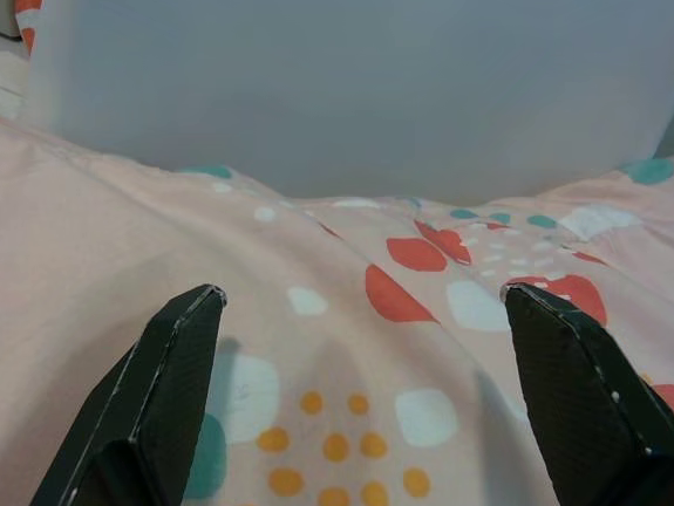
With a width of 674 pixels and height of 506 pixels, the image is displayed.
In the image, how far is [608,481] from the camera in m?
0.07

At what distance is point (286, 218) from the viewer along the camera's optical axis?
191 millimetres

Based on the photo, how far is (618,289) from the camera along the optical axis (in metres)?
0.24

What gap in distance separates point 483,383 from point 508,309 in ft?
0.14

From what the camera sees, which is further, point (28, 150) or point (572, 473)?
point (28, 150)

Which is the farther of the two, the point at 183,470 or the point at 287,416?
the point at 287,416

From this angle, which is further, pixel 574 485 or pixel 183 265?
pixel 183 265

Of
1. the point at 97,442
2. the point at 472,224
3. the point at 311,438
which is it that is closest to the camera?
the point at 97,442

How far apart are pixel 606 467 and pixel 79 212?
0.528 ft

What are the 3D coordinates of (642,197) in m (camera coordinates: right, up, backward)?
(0.234, 0.043, -0.366)

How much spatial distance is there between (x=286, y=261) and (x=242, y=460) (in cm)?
7.4

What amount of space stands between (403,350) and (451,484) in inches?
1.58

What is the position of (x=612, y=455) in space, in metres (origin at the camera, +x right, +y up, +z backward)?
(0.042, -0.031, -0.073)

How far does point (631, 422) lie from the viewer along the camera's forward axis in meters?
0.07

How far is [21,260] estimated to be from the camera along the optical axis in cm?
13.8

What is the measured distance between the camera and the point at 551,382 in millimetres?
91

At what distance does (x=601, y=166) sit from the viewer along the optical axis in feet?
1.24

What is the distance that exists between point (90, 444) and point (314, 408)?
7.9 centimetres

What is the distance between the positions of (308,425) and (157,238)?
0.268 feet

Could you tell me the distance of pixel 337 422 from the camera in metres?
0.14

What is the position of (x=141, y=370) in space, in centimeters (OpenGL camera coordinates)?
(-3.2, -1.9, -7.7)

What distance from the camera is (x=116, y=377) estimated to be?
7.6 cm

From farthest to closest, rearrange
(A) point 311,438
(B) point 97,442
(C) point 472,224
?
(C) point 472,224 → (A) point 311,438 → (B) point 97,442
